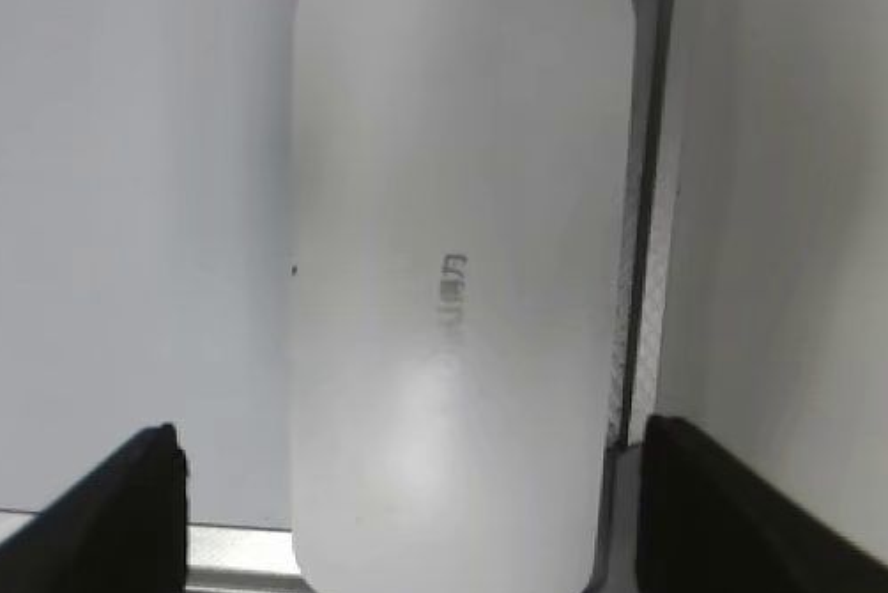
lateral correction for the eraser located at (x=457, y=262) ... right
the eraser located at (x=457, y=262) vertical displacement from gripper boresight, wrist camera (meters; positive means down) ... -0.01
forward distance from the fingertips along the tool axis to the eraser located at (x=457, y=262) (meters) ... 0.06
